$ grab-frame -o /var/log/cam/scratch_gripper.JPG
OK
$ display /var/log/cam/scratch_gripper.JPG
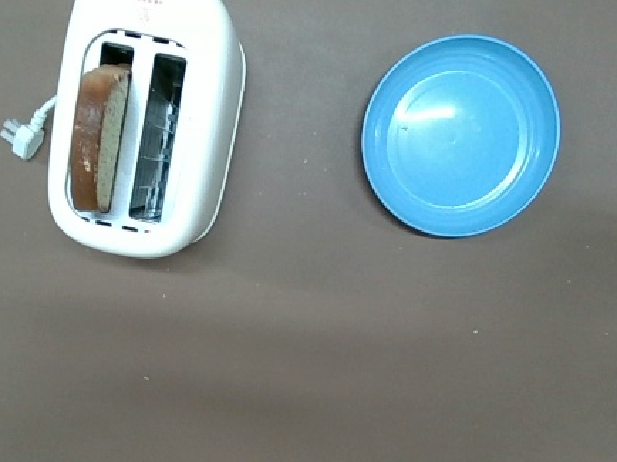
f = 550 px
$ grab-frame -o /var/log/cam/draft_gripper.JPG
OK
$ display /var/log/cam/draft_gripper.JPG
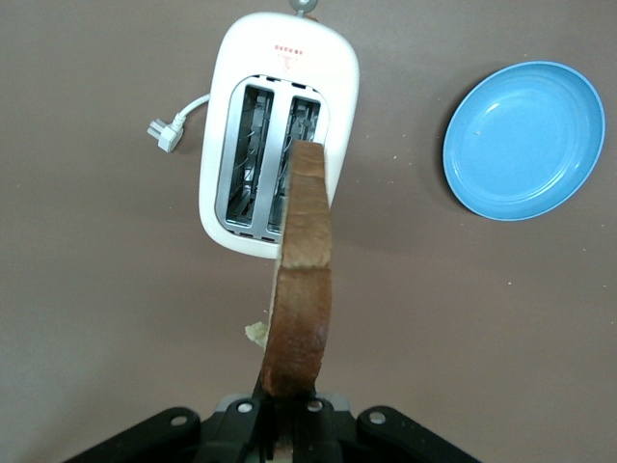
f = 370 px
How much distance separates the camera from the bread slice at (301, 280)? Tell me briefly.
13 cm from the camera.

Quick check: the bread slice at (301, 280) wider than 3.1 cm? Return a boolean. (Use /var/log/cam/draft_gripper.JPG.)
false

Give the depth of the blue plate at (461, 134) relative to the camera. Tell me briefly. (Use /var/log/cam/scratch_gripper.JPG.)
Estimated at 57 cm.

